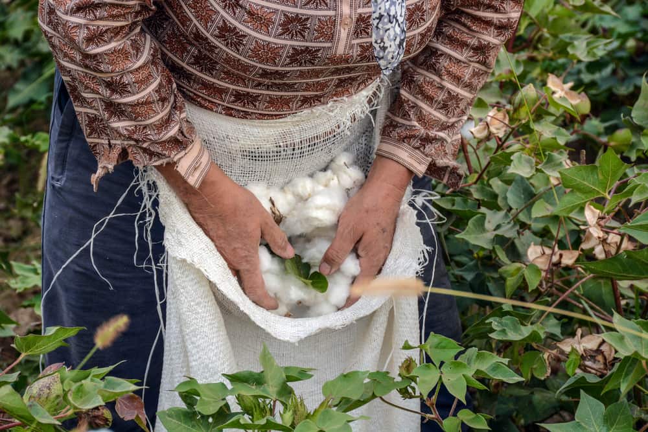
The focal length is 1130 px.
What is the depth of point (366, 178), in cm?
156.5
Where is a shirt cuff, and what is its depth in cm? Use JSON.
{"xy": [404, 155], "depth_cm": 151.8}
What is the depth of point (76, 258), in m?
1.538
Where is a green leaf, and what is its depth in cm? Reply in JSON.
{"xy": [45, 340], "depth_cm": 122.4}
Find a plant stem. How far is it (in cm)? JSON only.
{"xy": [407, 409], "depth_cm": 128.2}
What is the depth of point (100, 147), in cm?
137.5
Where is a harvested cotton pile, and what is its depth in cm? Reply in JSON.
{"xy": [310, 238], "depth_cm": 155.2}
